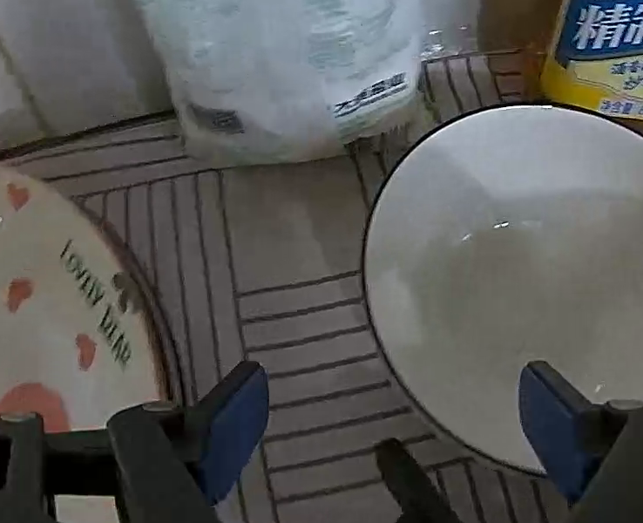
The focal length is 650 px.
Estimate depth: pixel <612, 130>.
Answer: 19.4 centimeters
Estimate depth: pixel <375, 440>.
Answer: 21.5 centimeters
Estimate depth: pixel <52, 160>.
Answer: 27.5 centimeters
